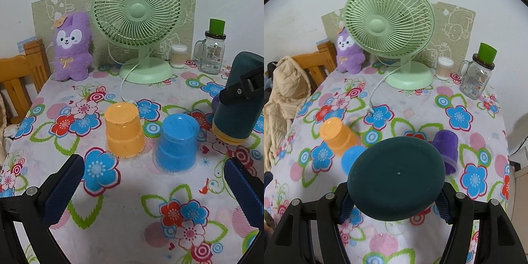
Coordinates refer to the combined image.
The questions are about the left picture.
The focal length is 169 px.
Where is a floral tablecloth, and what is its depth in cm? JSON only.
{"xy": [124, 204], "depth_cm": 21.1}
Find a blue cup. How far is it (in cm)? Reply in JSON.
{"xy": [177, 143], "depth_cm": 21.6}
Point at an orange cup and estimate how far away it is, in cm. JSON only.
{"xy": [124, 130], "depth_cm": 23.8}
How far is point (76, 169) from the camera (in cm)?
9.7
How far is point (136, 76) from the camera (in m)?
0.484
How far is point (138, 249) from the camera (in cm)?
15.6
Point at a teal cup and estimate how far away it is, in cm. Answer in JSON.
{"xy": [240, 108], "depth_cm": 16.9}
